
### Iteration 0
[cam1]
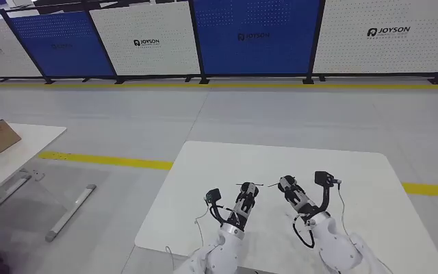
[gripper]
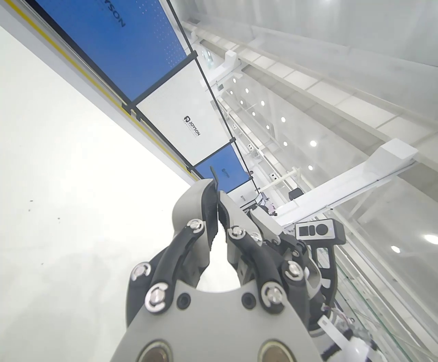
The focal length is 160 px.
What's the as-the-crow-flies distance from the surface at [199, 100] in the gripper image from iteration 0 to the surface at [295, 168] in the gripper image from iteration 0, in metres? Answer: 3.73 m

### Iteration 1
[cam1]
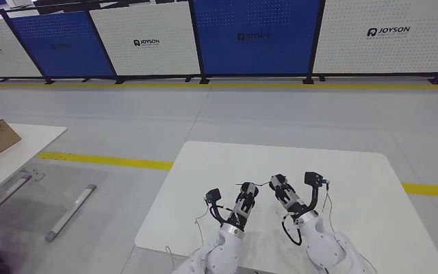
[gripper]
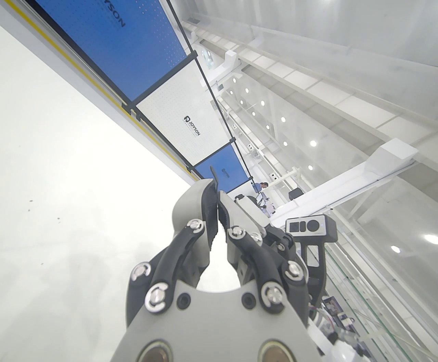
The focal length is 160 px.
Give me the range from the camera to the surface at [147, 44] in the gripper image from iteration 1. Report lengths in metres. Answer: 1.59 m
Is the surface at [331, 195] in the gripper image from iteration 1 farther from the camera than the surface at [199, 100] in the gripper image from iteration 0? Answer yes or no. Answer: Yes
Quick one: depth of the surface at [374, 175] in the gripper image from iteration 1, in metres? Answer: 2.44 m
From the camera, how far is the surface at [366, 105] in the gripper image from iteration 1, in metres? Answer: 2.68 m
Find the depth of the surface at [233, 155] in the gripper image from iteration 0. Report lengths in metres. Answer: 3.12 m
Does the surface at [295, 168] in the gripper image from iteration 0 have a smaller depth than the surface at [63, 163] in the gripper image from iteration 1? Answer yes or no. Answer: No
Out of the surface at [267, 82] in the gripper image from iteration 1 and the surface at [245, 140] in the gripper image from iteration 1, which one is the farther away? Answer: The surface at [245, 140] in the gripper image from iteration 1
